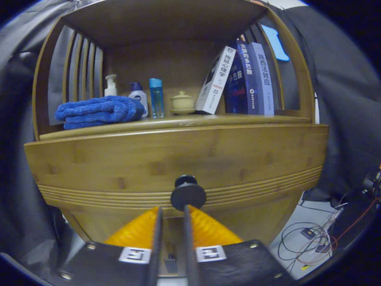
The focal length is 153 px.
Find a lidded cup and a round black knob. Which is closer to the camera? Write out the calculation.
Lidded cup: at (182, 102), depth ≈ 42.9 cm
Round black knob: at (188, 193), depth ≈ 15.1 cm
Compare the depths: 15.1 < 42.9
Closer: round black knob
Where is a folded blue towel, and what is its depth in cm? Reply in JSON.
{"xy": [99, 111], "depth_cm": 25.3}
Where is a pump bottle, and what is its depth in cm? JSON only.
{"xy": [111, 86], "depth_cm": 44.2}
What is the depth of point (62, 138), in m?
0.20
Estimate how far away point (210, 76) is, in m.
0.42
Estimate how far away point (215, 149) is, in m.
0.20
